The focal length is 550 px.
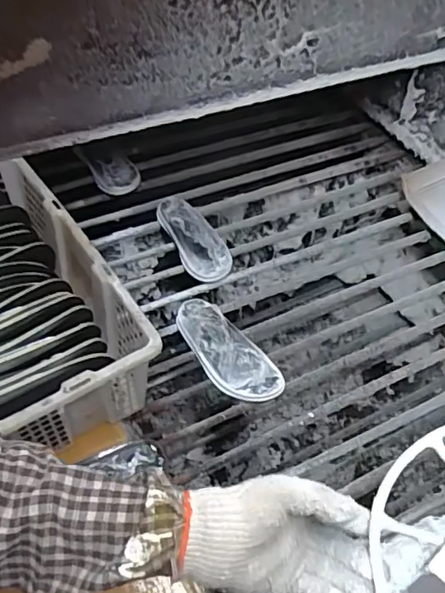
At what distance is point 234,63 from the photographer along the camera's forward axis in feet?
3.458

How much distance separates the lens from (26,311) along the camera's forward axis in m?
0.702

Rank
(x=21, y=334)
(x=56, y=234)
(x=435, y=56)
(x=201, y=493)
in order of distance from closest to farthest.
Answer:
(x=201, y=493) < (x=21, y=334) < (x=56, y=234) < (x=435, y=56)

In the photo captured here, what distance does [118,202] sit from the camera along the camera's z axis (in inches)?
48.13

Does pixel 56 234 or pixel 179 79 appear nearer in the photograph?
pixel 56 234

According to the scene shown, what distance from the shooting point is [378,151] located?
1.384 meters

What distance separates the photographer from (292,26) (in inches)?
42.07

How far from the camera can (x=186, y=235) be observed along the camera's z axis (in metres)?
1.116

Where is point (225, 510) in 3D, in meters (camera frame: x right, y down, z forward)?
(0.002, 0.163, 0.405)

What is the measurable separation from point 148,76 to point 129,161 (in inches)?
12.47

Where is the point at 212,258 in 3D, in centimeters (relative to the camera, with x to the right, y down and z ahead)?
(-1.9, -6.9, 105.8)

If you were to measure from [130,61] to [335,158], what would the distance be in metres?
0.604

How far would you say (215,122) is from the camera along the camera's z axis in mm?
1369

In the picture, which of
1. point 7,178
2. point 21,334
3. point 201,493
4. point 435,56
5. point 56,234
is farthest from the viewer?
point 435,56

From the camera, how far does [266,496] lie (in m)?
0.411

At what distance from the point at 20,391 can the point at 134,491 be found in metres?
0.265

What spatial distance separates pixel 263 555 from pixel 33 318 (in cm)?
42.2

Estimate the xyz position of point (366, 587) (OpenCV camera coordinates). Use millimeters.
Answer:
(117, 237, 426)

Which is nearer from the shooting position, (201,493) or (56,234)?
(201,493)

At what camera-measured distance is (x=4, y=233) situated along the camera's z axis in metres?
0.797

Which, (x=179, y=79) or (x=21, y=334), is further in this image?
(x=179, y=79)

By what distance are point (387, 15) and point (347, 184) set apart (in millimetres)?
339

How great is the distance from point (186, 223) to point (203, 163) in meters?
0.237
